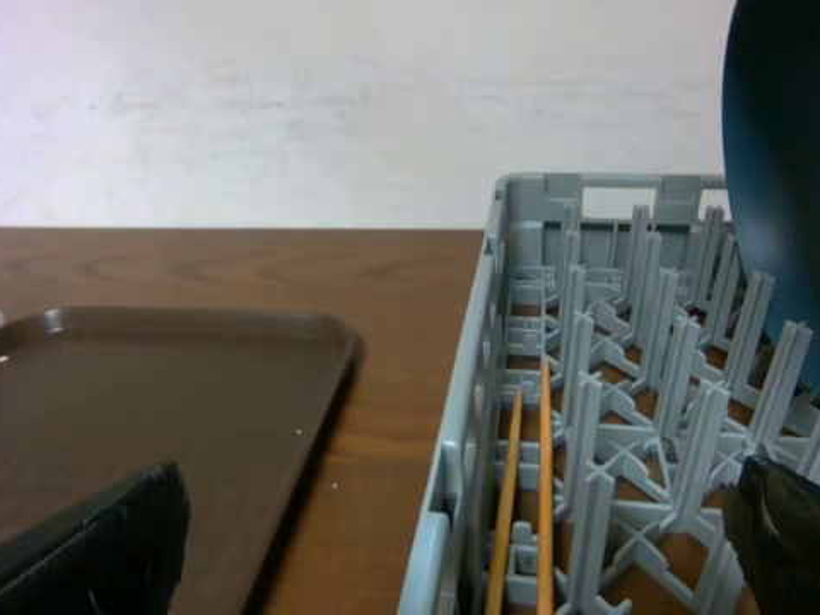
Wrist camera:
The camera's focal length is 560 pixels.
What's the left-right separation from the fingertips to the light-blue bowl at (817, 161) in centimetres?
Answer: Right 20.1 cm
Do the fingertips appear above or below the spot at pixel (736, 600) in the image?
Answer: Above
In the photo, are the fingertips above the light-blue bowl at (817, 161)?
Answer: No
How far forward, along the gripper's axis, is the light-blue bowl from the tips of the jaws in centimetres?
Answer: Around 23.7 cm
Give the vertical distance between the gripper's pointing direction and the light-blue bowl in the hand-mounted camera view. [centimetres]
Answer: Up 1.8 cm
